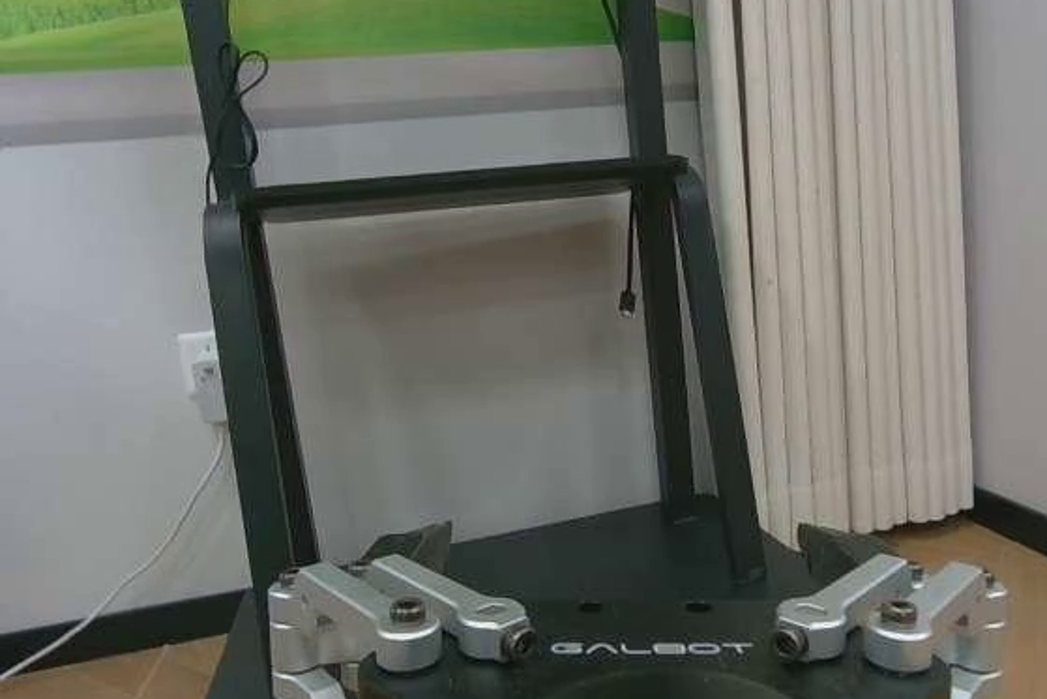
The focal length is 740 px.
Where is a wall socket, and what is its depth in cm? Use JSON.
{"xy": [197, 345], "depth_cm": 97.9}
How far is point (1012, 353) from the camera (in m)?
1.057
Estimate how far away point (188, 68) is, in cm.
93.2
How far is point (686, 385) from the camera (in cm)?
105.4
